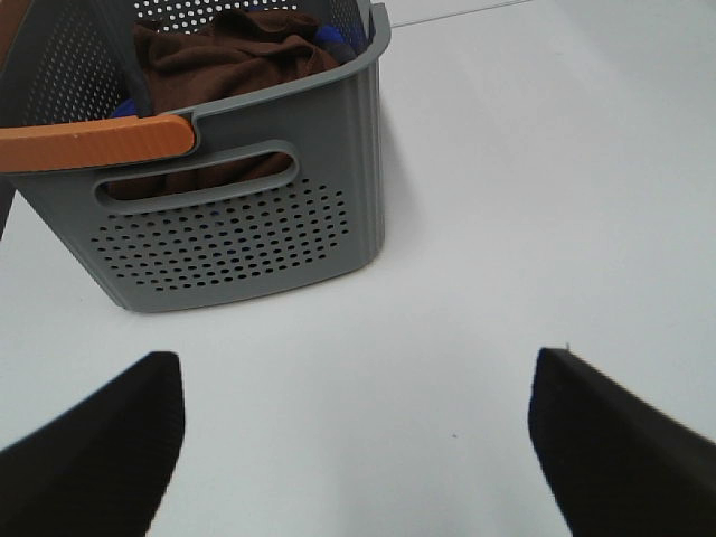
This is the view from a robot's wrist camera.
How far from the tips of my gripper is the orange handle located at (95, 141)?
23.7 centimeters
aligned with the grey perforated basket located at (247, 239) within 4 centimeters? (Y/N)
N
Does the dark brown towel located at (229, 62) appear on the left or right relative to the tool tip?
left
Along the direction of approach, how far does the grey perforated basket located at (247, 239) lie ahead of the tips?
26.3 centimeters
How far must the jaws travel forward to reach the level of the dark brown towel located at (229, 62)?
38.0 centimeters
